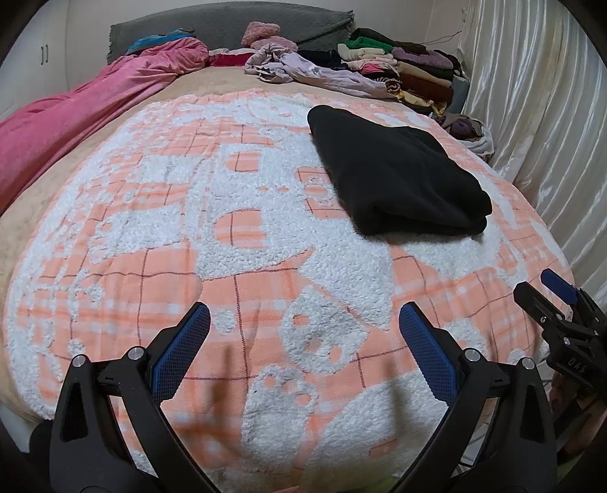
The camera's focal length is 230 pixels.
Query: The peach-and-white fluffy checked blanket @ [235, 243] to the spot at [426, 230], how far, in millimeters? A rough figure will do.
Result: 188 millimeters
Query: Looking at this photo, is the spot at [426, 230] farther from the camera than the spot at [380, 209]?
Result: Yep
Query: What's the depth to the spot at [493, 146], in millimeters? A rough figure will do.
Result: 1112 millimeters
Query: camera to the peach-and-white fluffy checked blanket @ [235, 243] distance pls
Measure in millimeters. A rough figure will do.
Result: 186 millimeters
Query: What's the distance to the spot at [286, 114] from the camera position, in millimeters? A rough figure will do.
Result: 429 millimeters
